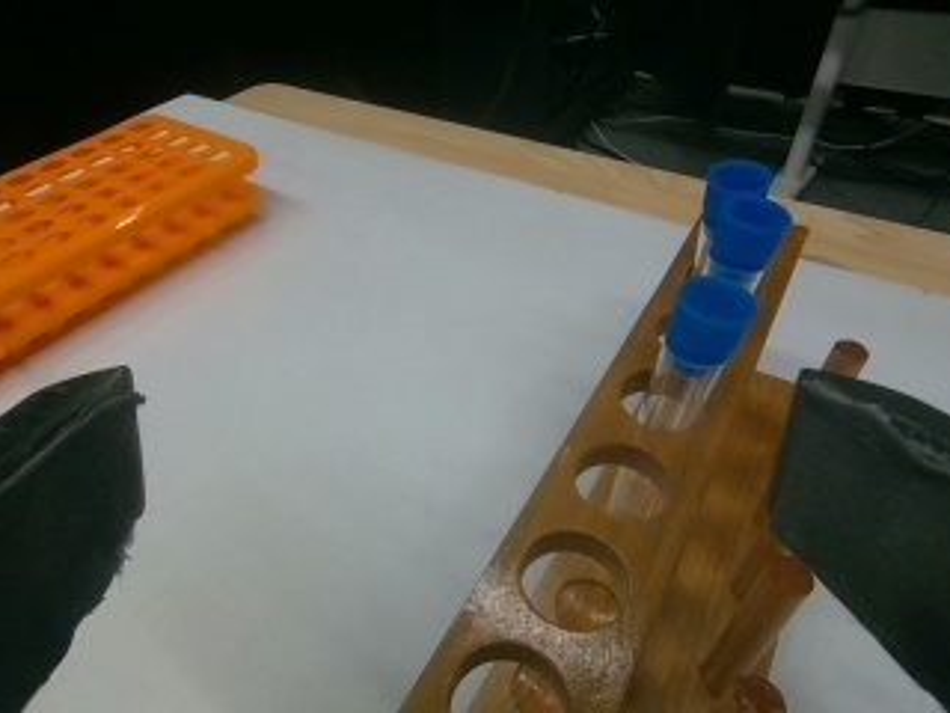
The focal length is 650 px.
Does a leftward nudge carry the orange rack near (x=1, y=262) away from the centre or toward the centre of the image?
Away from the centre.

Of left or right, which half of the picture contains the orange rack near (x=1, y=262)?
Left.

